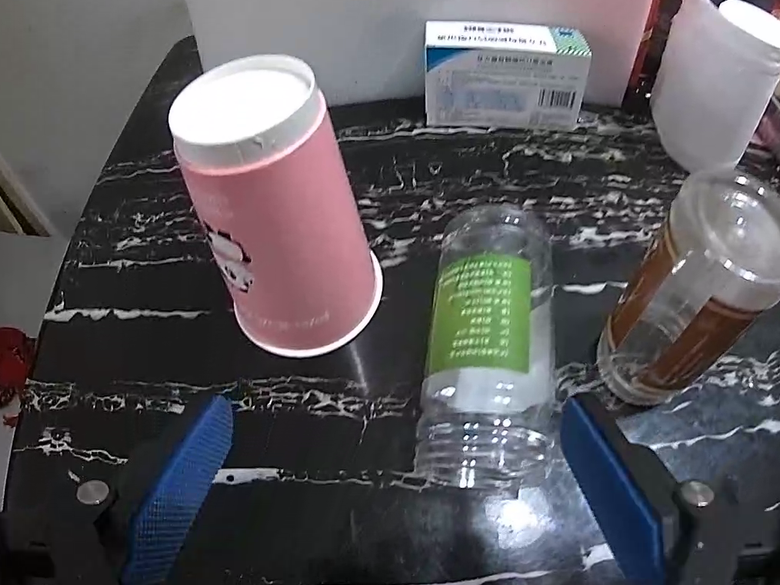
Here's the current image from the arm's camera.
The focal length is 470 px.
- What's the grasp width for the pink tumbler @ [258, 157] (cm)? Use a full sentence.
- Edge to edge, the pink tumbler @ [258, 157] spans 6.5 cm.
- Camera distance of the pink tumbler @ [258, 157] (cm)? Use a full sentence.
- The pink tumbler @ [258, 157] appears at a camera distance of 15.8 cm.
